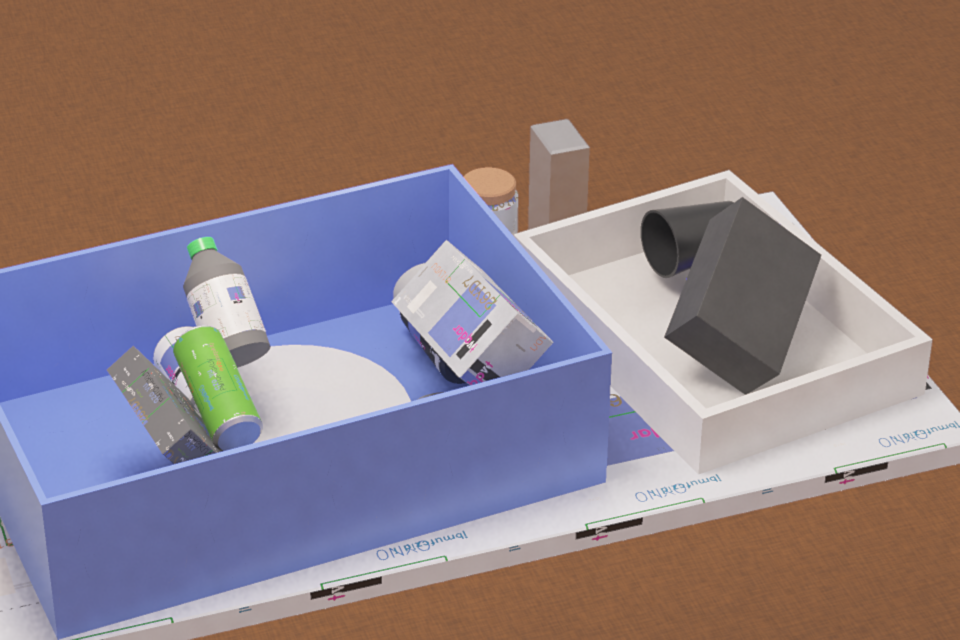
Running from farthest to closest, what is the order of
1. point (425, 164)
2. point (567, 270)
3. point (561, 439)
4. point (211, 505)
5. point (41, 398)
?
point (425, 164) > point (567, 270) > point (41, 398) > point (561, 439) > point (211, 505)

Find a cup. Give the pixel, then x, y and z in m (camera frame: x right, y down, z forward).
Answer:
(676,235), at (0.226, -0.097, 2.833)

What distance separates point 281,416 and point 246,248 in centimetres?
19.7

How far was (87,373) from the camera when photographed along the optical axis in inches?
108.01

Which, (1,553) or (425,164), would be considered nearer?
(1,553)

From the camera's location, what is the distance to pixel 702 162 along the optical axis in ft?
16.20

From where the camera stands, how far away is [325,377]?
274.2cm

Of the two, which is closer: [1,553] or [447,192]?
[1,553]

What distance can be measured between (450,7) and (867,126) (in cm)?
99.7

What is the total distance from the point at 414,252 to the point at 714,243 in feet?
1.15

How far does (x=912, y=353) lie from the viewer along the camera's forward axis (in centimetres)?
269.8

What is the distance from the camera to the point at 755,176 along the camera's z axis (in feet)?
16.06

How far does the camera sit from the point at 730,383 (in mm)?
2730

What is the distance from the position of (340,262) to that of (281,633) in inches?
44.64

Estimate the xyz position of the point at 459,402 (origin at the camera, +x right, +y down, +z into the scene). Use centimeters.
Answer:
(-2.0, 8.2, 246.3)

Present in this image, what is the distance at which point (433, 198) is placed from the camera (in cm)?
281.8

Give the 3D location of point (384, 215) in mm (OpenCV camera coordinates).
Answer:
(-108, -119, 2801)

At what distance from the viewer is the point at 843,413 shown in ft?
8.84

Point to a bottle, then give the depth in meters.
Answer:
(224, 301), 2.585 meters
